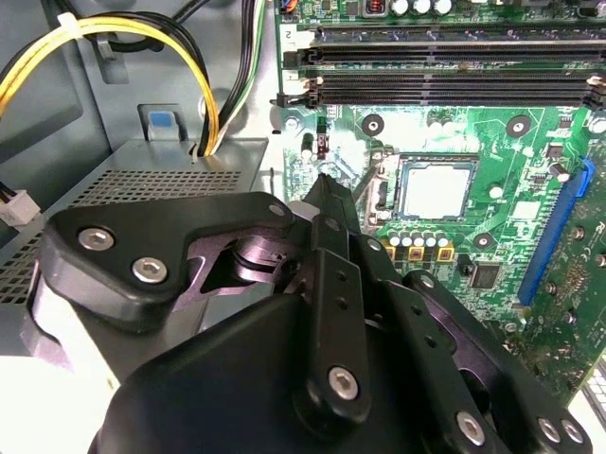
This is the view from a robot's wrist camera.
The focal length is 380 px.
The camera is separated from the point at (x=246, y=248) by 11.2 cm.
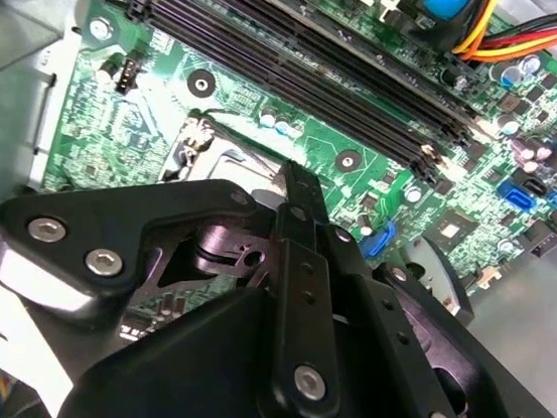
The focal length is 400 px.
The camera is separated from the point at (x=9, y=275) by 6.7 cm.
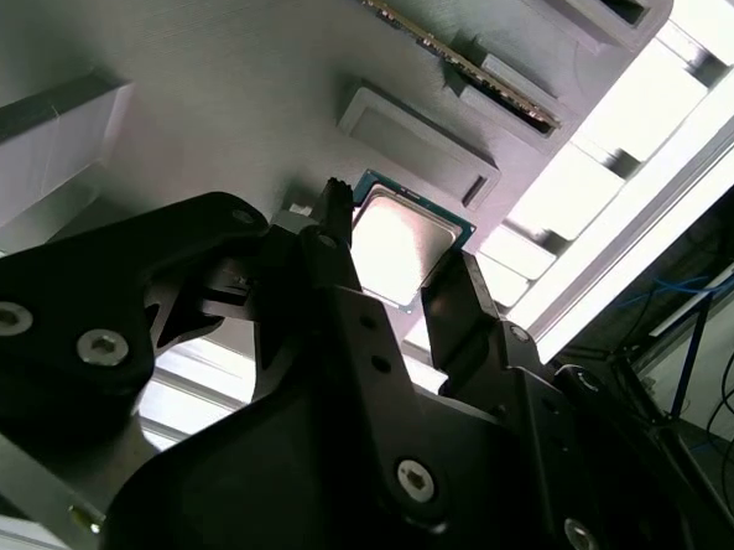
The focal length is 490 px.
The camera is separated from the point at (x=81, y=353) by 6.6 cm.
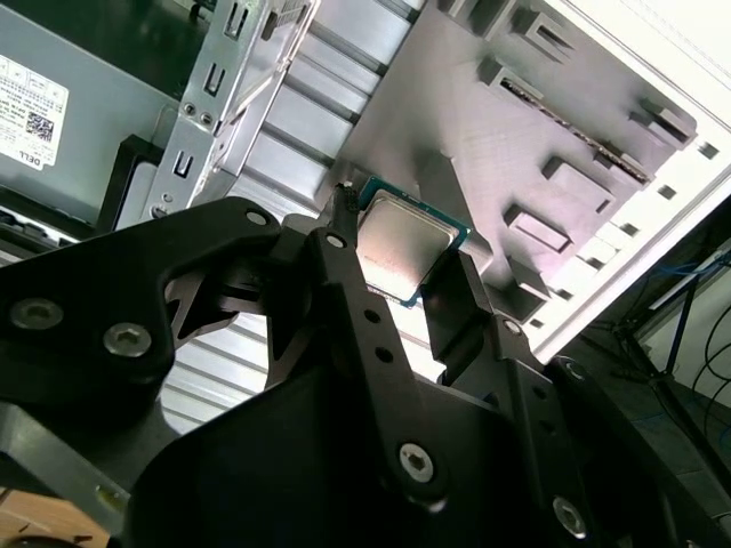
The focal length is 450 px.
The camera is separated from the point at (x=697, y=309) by 129.4 cm.
